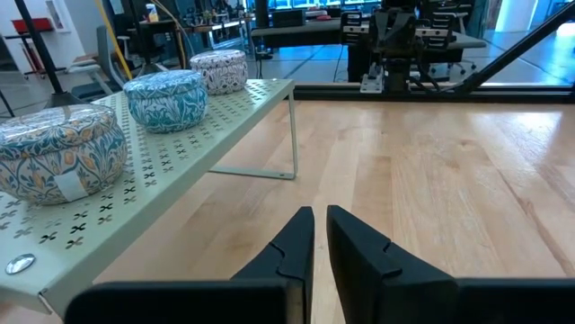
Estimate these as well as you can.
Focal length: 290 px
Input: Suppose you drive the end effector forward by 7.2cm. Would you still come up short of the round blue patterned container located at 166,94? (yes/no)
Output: yes
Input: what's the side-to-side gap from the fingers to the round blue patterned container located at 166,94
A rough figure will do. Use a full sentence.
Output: To line the gripper up with the round blue patterned container located at 166,94, it needs to move 10cm left.
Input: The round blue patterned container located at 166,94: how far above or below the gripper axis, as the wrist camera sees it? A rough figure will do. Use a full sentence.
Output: From the hand camera's perspective, the round blue patterned container located at 166,94 is offset from the gripper centerline by 3cm up.
